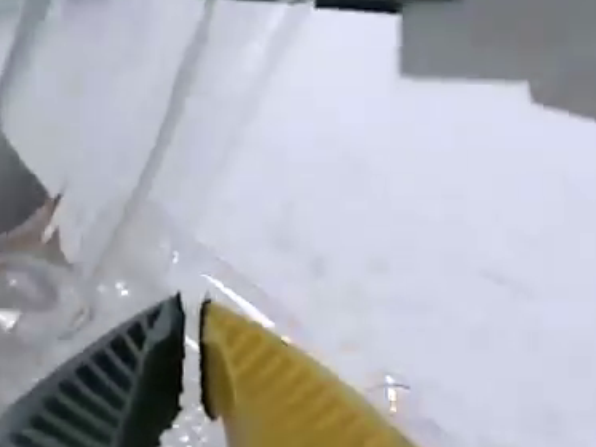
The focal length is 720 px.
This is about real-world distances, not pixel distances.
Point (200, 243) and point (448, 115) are 14 cm apart.
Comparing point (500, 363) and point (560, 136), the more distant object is point (560, 136).
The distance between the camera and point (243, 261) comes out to 26 cm.
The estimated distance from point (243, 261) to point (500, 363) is 9 cm.
